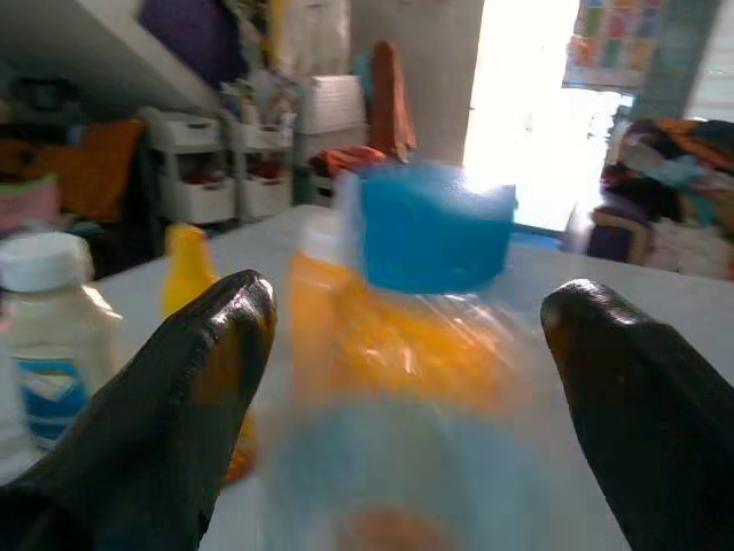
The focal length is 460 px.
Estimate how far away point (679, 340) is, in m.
0.071
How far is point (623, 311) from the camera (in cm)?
8.1
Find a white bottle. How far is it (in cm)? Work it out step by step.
Location: (62, 326)
Edge pixels: (7, 350), (120, 319)
Apparent span = sqrt((120 - 7)^2 + (350 - 319)^2) = 117 px
True span ≈ 6.1 cm
Depth = focal length * true span / apparent span = 460 * 6.1 / 117 = 24.0 cm
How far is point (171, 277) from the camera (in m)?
0.220
